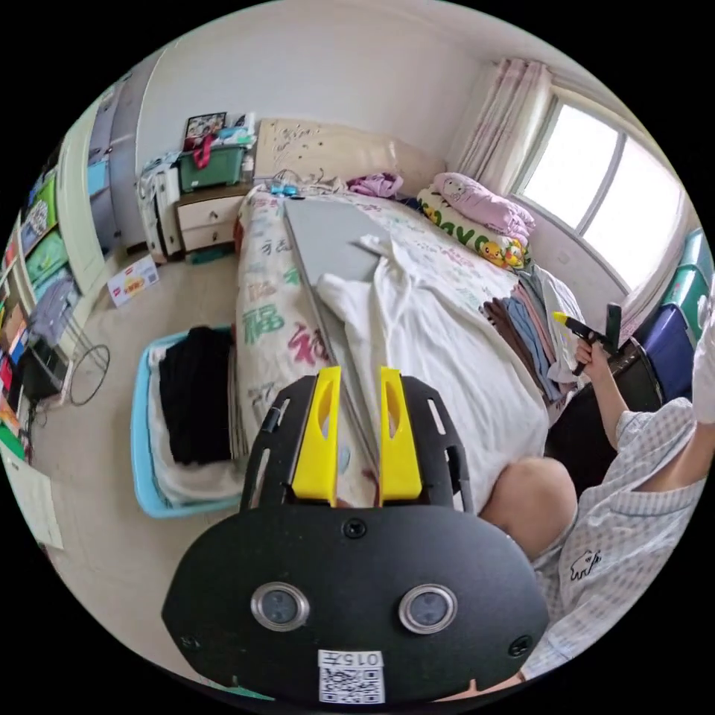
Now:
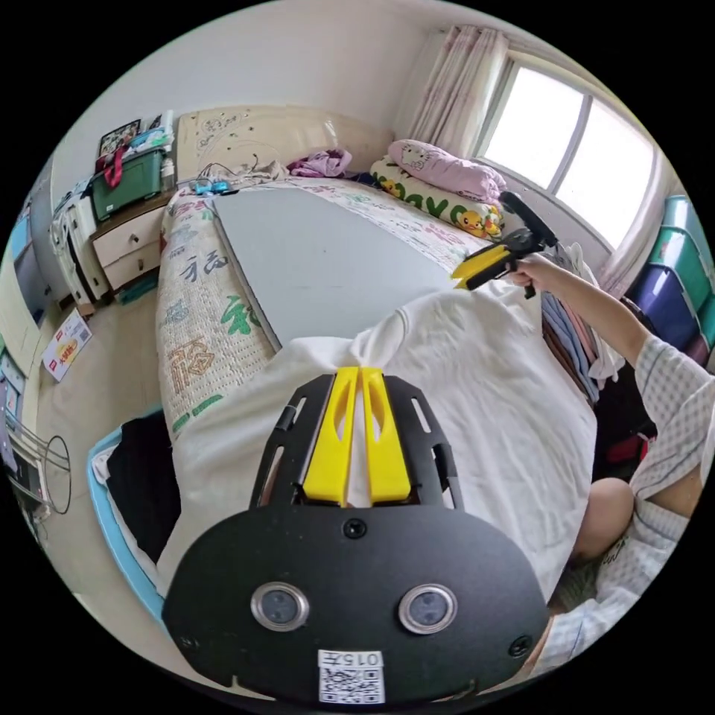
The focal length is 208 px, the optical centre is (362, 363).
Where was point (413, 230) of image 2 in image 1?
[430, 250]
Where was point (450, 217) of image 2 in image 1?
[475, 245]
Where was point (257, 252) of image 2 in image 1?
[311, 246]
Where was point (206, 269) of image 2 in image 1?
[277, 250]
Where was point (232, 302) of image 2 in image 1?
[290, 270]
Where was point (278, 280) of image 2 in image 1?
[319, 264]
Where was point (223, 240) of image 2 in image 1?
[290, 234]
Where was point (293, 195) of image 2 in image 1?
[345, 209]
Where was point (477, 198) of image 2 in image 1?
[500, 231]
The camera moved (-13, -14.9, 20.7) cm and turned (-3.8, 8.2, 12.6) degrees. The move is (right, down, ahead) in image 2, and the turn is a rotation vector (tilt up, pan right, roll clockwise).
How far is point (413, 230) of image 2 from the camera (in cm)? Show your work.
In image 1: (430, 250)
Lens distortion: too large to triangulate
Depth by eye ≈ 70.4 cm
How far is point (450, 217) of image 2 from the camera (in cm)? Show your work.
In image 1: (475, 245)
Lens distortion: too large to triangulate
Depth by eye ≈ 102.5 cm
